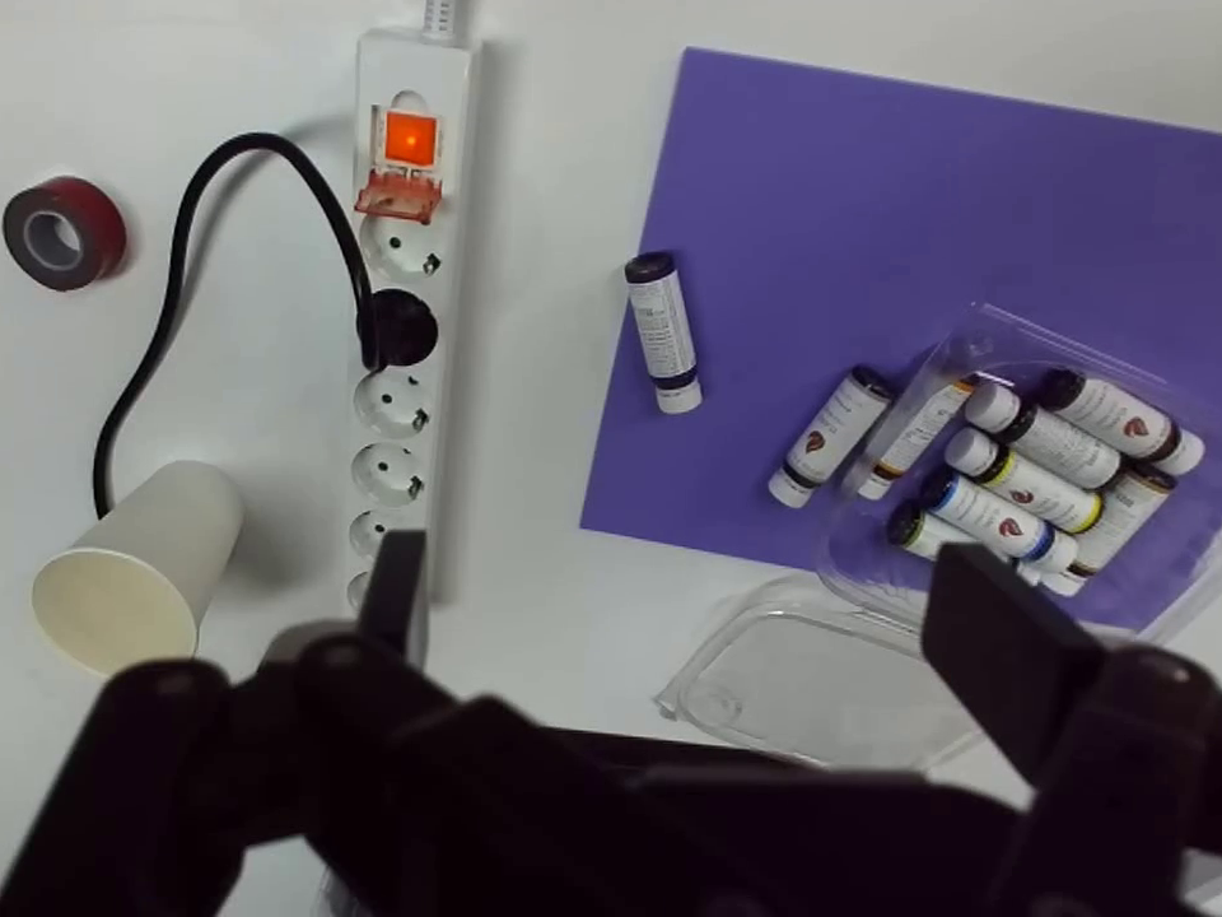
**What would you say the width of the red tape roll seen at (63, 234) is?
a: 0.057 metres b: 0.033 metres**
a

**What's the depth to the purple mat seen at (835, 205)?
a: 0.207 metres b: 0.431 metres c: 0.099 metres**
b

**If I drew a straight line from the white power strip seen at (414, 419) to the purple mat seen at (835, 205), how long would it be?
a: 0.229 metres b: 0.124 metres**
a

